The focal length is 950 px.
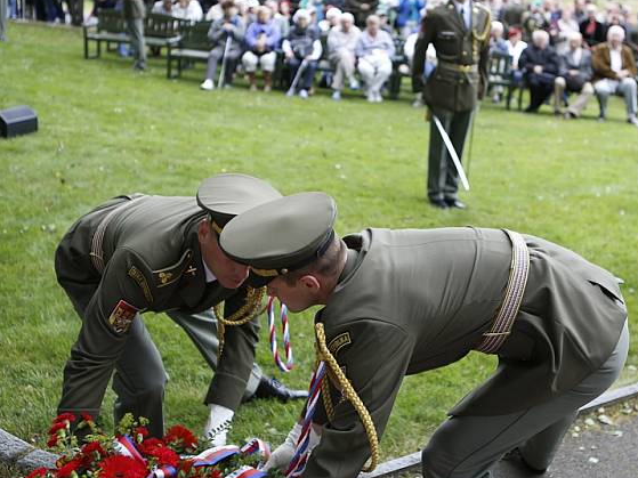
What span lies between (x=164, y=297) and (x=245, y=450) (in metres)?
0.69

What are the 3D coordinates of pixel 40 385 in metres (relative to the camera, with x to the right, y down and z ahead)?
(-1.54, 0.81, 5.33)

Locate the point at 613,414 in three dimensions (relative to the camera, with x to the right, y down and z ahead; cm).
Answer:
(174, 104, 554)

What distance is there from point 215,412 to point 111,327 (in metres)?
0.79

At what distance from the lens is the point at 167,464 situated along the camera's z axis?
3.35 meters

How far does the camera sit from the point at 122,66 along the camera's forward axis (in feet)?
61.6

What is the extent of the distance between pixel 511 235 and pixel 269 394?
234 centimetres

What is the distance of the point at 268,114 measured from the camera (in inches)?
589

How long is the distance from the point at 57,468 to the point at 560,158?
432 inches

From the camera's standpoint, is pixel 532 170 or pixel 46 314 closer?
pixel 46 314

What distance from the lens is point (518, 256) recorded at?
3316 mm

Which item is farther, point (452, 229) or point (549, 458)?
point (549, 458)

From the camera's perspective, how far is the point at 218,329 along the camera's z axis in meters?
4.48

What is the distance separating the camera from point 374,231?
331 cm

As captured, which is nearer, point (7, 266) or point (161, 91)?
point (7, 266)

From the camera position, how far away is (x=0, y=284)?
22.0 feet

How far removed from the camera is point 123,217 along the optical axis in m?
4.17

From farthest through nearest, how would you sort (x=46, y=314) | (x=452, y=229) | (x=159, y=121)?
(x=159, y=121) → (x=46, y=314) → (x=452, y=229)

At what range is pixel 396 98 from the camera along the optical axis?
1864 centimetres

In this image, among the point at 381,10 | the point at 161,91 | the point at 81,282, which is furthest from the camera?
the point at 381,10

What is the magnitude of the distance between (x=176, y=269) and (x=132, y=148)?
7657 millimetres

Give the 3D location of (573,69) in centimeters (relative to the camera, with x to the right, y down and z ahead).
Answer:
(511, -342, 1885)

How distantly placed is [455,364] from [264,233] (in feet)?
10.7
